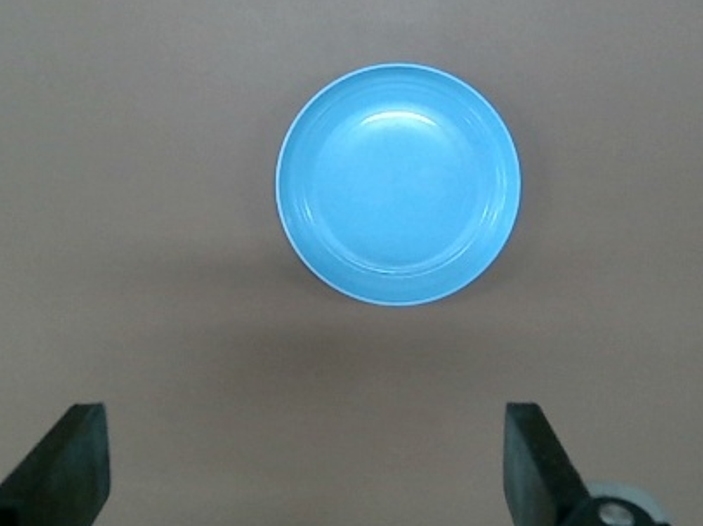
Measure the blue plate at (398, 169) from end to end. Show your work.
Actual size ≈ 19.6 cm
Opposite edges: (276, 184), (519, 184)
Size in the image = 519 - 276 = 243 px
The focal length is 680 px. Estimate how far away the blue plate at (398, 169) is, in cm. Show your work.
Depth = focal length * actual size / size in the image = 680 * 19.6 / 243 = 54.8 cm
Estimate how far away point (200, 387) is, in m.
0.583
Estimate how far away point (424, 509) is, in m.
0.588
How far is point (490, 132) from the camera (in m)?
0.545
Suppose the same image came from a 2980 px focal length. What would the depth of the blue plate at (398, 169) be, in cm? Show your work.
Depth = focal length * actual size / size in the image = 2980 * 19.6 / 243 = 240.4 cm
